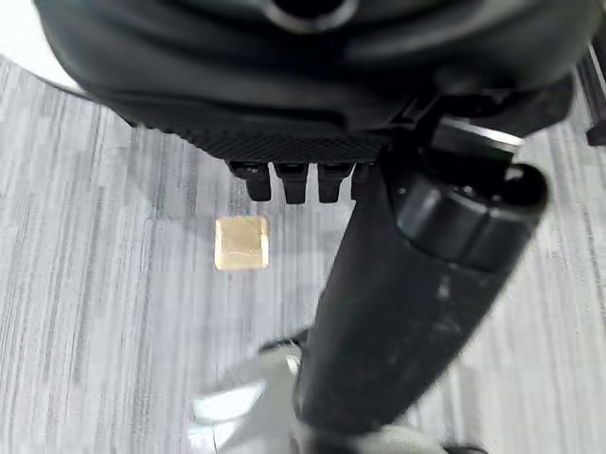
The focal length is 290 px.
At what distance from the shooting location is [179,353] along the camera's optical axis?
2.027 ft

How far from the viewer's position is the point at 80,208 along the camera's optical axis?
2.291 ft

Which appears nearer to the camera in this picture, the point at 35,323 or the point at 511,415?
the point at 511,415

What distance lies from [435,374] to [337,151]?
0.202 feet

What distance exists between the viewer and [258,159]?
8.7 cm

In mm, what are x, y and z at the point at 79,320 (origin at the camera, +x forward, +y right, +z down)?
(645, -532, 182)

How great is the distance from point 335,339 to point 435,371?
0.03m

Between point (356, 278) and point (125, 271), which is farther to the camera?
point (125, 271)

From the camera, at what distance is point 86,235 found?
2.241ft

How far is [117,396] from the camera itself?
0.61 m

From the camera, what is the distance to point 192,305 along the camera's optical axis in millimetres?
635

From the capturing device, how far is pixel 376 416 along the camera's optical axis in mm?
83

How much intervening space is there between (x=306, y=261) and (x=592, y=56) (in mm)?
824

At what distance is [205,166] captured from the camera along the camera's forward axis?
70.1cm

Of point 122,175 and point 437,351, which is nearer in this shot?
point 437,351

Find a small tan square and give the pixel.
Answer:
[240, 244]

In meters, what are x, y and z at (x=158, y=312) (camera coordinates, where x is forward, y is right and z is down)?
(0.637, -0.350, 0.163)

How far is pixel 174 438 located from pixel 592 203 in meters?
1.01
